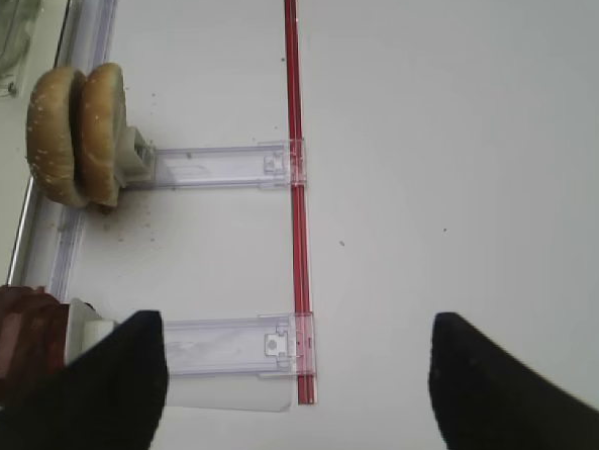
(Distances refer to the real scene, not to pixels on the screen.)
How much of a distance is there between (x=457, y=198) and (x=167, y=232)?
0.211 metres

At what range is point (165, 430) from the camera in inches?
11.71

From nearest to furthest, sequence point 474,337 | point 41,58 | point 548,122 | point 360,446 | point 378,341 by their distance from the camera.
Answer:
point 474,337 → point 360,446 → point 378,341 → point 548,122 → point 41,58

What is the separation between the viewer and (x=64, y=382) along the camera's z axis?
8.5 centimetres

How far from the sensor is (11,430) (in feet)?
0.233

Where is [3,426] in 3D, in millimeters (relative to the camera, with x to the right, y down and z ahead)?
(-43, 29, 72)

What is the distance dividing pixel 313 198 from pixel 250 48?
0.509 feet

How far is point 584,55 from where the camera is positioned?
1.353ft

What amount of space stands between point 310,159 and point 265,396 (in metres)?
0.173

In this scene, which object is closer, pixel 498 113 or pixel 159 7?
pixel 498 113

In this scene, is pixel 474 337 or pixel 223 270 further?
pixel 223 270

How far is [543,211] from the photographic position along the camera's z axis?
35.5 centimetres

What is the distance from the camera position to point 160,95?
402mm

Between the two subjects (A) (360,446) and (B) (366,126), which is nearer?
(A) (360,446)

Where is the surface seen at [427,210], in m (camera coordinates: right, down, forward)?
(0.093, -0.010, 0.356)

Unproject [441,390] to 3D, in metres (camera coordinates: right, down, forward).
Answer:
(0.032, 0.037, 0.111)

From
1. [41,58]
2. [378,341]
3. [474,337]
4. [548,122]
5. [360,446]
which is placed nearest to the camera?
[474,337]

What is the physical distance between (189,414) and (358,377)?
10.5 centimetres

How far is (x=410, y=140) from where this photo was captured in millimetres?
381

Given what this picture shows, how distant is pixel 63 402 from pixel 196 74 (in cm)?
36.9

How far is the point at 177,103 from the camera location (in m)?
0.398

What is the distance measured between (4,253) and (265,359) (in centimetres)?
19.7

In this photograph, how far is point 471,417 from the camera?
0.096m
